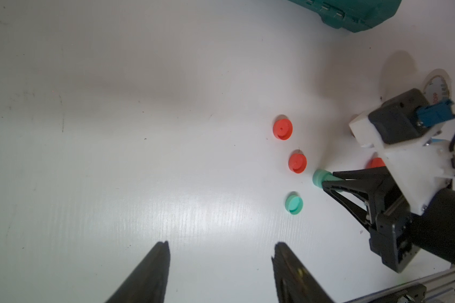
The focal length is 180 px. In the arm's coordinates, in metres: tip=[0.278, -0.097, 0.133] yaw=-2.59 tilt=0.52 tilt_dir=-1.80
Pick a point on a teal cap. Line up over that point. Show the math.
Teal cap: at (293, 202)
Spot straight below the gripper: (182, 185)
Gap right in the picture ≈ 0.160 m
Gap up in the picture ≈ -0.040 m
Picture right, in the arm's axes = (cos(yaw), sin(yaw)) = (cos(-2.59), sin(-2.59)) = (-0.852, -0.524)
Picture up, in the arm's axes = (-sin(yaw), cos(yaw)) = (0.524, -0.852)
Move = gap right × picture right + gap up × picture up = 0.160 × (-0.852, -0.524) + (-0.040) × (0.524, -0.852) = (-0.157, -0.050) m
New position = tip + move = (0.278, -0.097) + (-0.157, -0.050) = (0.121, -0.147) m
Length of the move = √((-0.157)² + (-0.050)²) = 0.165 m
Already lined up (within 0.02 m)? 0.165 ≥ 0.02, so no
